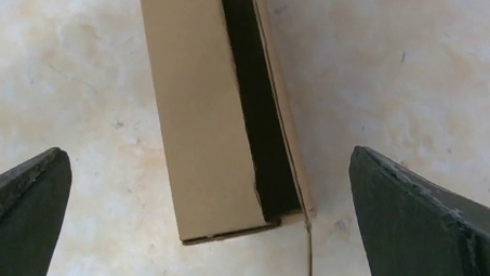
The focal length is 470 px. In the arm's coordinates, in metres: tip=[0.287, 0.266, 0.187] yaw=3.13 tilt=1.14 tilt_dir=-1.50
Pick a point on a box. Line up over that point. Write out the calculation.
Box: at (233, 150)
Where the gripper would land: (237, 178)
Gap right in the image ≈ -0.002 m
Gap up in the image ≈ 0.013 m
Image right, in the arm's axes = (cos(yaw), sin(yaw)) = (cos(3.13), sin(3.13)) = (-1.000, 0.012)
Image up, in the arm's axes = (-sin(yaw), cos(yaw)) = (-0.012, -1.000)
Move = gap right * image right + gap up * image up = -0.002 * (-1.000, 0.012) + 0.013 * (-0.012, -1.000) = (0.002, -0.013) m
Target = tip + move = (0.287, 0.266) + (0.002, -0.013) = (0.289, 0.253) m
Length of the move = sqrt(0.002^2 + (-0.013)^2) = 0.013 m
Already lined up (within 0.02 m)? 0.013 < 0.02, so yes
